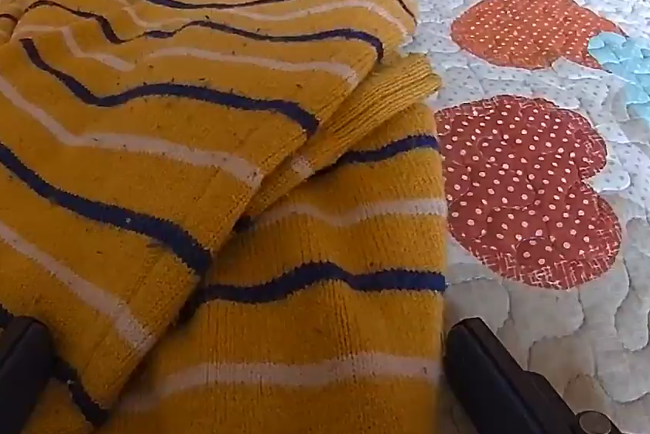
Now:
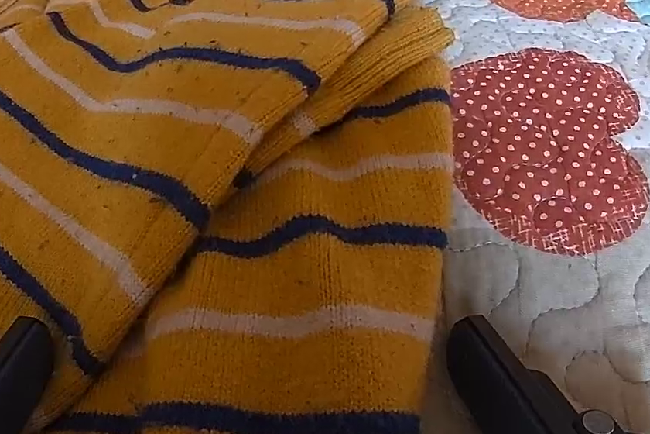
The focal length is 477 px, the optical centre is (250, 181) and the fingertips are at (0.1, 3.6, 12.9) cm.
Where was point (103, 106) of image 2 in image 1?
[82, 141]
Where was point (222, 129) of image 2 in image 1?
[221, 172]
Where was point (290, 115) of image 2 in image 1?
[289, 158]
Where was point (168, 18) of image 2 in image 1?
[147, 51]
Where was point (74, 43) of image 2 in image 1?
[48, 73]
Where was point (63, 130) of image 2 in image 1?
[41, 166]
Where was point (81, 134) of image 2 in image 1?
[61, 171]
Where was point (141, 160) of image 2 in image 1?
[132, 201]
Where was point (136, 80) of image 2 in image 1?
[118, 115]
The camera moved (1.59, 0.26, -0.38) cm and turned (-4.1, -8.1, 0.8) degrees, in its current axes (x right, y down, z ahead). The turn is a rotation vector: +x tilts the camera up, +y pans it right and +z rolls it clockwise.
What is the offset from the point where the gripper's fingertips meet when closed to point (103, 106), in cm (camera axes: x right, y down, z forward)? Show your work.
Same point in image 1: (82, 141)
Lens distortion: small
Without the rotation = (82, 141) rotated by (4.1, 8.1, -0.8) degrees = (153, 110)
Parallax in x = 153 - 103 = 50 px
Pixels from centre = 153 - 250 = -97 px
Depth = (focal length * move right - pixels from centre * move ahead) / parallax = (477 * 1.59 - (-97) * (-0.38)) / 50 = (758.43 - 36.86) / 50 = 721.57 / 50 = 14.4 cm
Right of the camera ~ -4.6 cm
Down from the camera ~ -2.4 cm
From the fingertips = (right, down, depth) - fingertips = (-4.6, -2.4, 14.4) - (0.1, 3.6, 12.9) = (-4.7, -6.0, 1.5) cm
Between the fingers? no
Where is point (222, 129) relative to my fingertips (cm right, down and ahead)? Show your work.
Same point in image 1: (221, 172)
Lens distortion: small
Without the rotation = (221, 172) rotated by (4.1, 8.1, -0.8) degrees = (288, 138)
Parallax in x = 288 - 222 = 66 px
Pixels from centre = 288 - 250 = 38 px
Depth = (focal length * move right - pixels from centre * move ahead) / parallax = (477 * 1.59 - 38 * (-0.38)) / 66 = (758.43 - (-14.44)) / 66 = 772.87 / 66 = 11.7 cm
Right of the camera = (x - centre x) * depth / focal length = (222 - 250) * 11.7 / 477 = -0.7 cm
Down from the camera = (y - centre y) * depth / focal length = (129 - 181) * 11.7 / 477 = -1.3 cm
From the fingertips = (right, down, depth) - fingertips = (-0.7, -1.3, 11.7) - (0.1, 3.6, 12.9) = (-0.8, -4.9, -1.2) cm
Between the fingers? no
